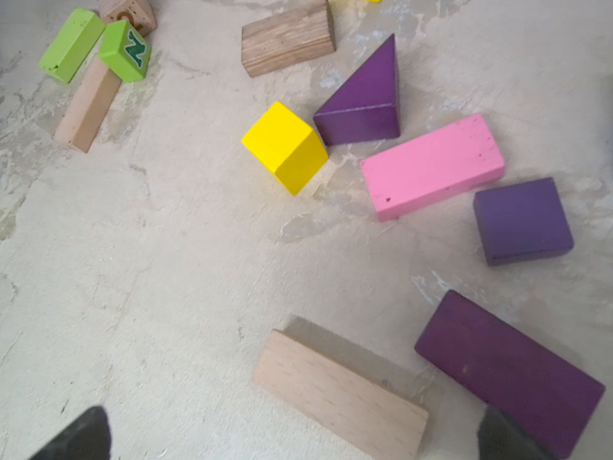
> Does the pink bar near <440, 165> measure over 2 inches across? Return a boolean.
False
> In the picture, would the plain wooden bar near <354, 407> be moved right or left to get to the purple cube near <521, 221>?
right
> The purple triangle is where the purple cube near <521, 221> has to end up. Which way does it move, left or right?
left
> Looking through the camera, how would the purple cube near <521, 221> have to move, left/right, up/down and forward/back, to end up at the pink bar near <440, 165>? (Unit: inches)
left by 1.1, then up by 1.0, then forward by 0.7
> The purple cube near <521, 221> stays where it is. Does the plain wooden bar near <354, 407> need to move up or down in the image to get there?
up
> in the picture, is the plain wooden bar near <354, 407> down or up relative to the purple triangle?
down
